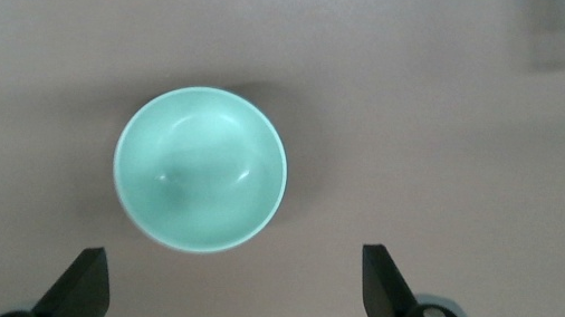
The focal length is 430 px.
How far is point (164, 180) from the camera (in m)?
0.374
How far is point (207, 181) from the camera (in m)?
0.377
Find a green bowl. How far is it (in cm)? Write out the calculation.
Position in the image: (200, 159)
Edge pixels: (140, 109), (260, 229)
Size in the image = sqrt((260 - 140)^2 + (229 - 109)^2) = 170 px
Real size ≈ 13.4 cm
Depth = focal length * real size / size in the image = 430 * 13.4 / 170 = 33.9 cm
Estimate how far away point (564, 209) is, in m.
0.390
